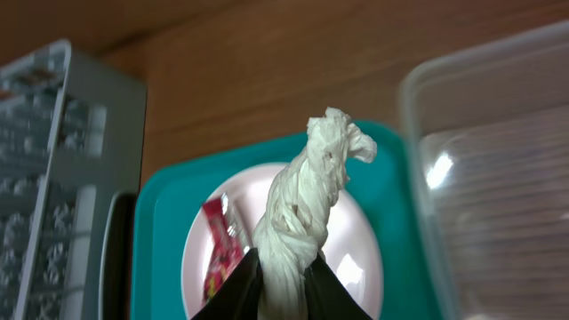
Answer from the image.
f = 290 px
Input: Point column 191, row 84 closer than point column 486, row 132?
Output: No.
Input: What is the distance between the camera and point column 493, row 78?
Output: 0.194 m.
Input: the camera and point column 490, row 118 more than 0.32 m apart?
Output: No.
Input: Is point column 367, row 155 further back in the scene than point column 178, row 175?
Output: No.
Input: Less than 0.39 m between the lens and point column 432, row 177?
Output: Yes.
Input: Kindly provide the distance between point column 178, row 175 and point column 191, row 84.
Output: Somewhere around 0.119 m.
